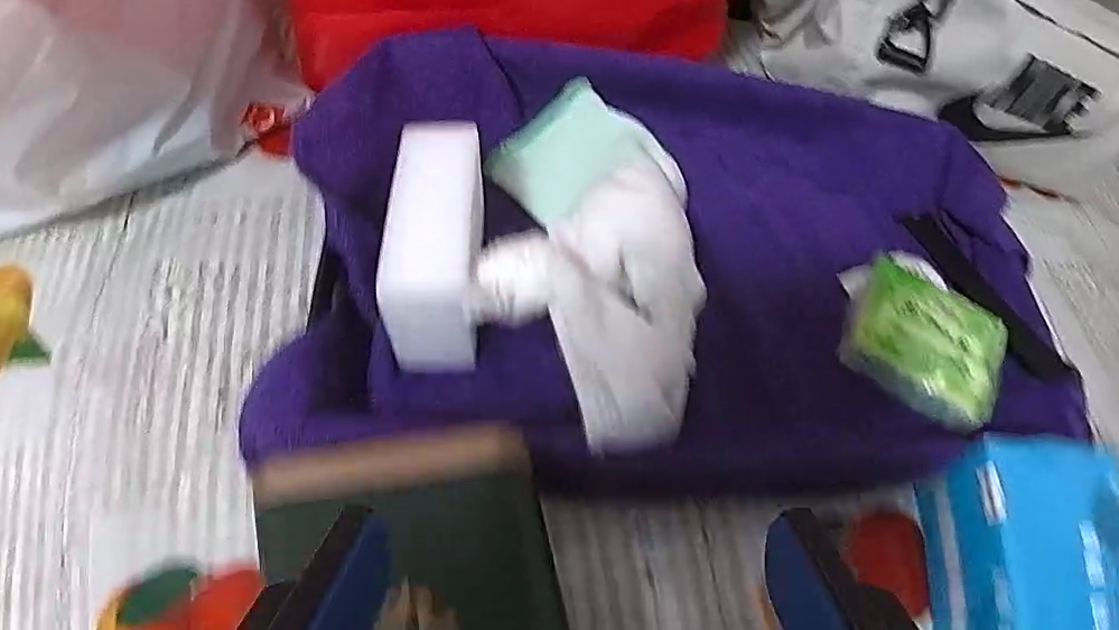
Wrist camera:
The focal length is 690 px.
[request] Ranked by vertical place in the image, with rank 1 nearest the top edge, which of the white sponge block at (427,247) or the green tissue pack at (925,342) has the higher-numbered rank?
[reply] The green tissue pack
[request] If the robot grabbed the white sponge block at (427,247) when it meant to grab the green tissue pack at (925,342), did it err to the left or right?
[reply] Left
[request] Would a small pan to the left move the green tissue pack at (925,342) closer to the edge of the picture?
[reply] Yes
[request] Would rotating the camera to the right push the purple cloth at (757,235) further from the centre of view?
[reply] No
[request] Suppose the purple cloth at (757,235) and a cup placed at the exact middle of the image trade positions. Which way does the cup travel, right or left?
[reply] Right
